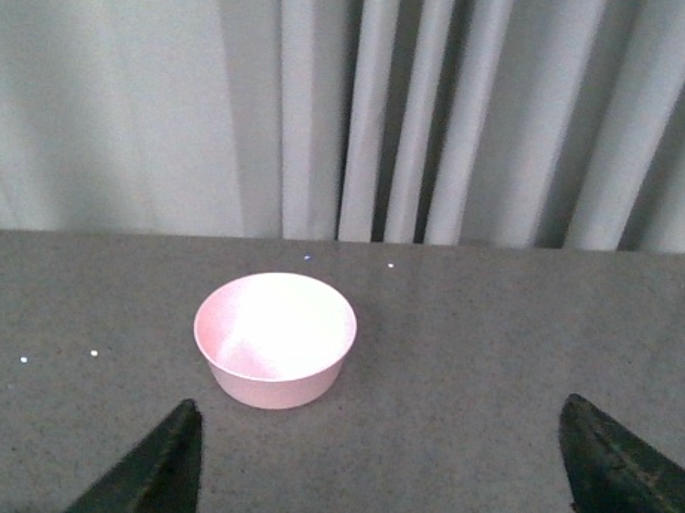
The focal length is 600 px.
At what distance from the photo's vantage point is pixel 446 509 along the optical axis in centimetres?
36.9

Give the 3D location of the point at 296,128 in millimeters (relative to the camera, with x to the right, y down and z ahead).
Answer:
(-41, -113, 533)

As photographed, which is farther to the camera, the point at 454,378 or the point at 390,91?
the point at 390,91

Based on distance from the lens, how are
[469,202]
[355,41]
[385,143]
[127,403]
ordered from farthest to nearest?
[469,202] → [385,143] → [355,41] → [127,403]

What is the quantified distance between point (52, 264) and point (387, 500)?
1.299 feet

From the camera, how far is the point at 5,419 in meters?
0.41

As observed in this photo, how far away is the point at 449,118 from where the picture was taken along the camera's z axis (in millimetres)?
545

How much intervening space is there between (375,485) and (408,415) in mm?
66

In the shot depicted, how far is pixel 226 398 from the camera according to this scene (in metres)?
0.44

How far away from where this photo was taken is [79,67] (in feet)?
1.73

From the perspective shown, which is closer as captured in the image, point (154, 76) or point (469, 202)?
point (154, 76)

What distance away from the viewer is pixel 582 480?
0.09 metres

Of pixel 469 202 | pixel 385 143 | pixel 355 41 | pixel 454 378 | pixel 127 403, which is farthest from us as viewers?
pixel 469 202

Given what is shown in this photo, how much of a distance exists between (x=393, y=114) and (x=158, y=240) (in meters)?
0.27

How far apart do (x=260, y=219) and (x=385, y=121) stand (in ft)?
0.54

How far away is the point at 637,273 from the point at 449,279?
194 millimetres

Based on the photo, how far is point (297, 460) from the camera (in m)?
0.40

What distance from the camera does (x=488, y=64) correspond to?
19.52 inches

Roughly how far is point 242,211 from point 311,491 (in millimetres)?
315

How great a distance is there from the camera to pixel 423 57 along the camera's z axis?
1.630 ft

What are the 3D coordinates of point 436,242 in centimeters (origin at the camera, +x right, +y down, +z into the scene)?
(9.8, -1.5, 62.8)

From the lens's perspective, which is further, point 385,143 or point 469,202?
point 469,202

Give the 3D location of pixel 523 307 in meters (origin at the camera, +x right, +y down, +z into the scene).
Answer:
(0.165, 0.047, 0.545)
